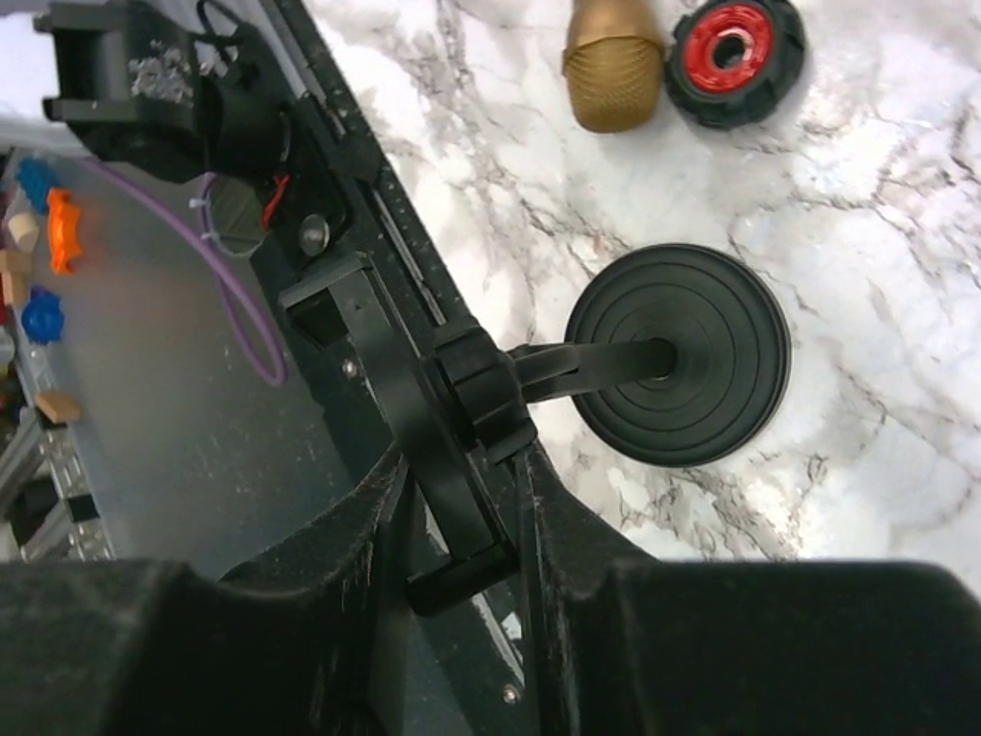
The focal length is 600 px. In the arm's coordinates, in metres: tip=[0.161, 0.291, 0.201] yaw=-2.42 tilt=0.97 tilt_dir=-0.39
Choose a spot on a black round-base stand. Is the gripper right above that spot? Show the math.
Black round-base stand: at (690, 298)
Spot straight below the gripper: (670, 398)
Offset right in the image ≈ 0.010 m
Offset up in the image ≈ 0.047 m
Image right, in the arm's axes = (cos(yaw), sin(yaw)) = (cos(-2.42), sin(-2.42)) = (-0.751, -0.661)
Image up, in the arm's axes = (-sin(yaw), cos(yaw)) = (0.661, -0.751)
Move = offset right * image right + offset up * image up = 0.010 * (-0.751, -0.661) + 0.047 * (0.661, -0.751) = (0.024, -0.042) m
Goal = tip + move = (0.161, 0.291) + (0.024, -0.042) = (0.185, 0.249) m
Distance to move = sqrt(0.024^2 + (-0.042)^2) = 0.048 m
Lined up (within 0.02 m)? 0.048 >= 0.02, so no
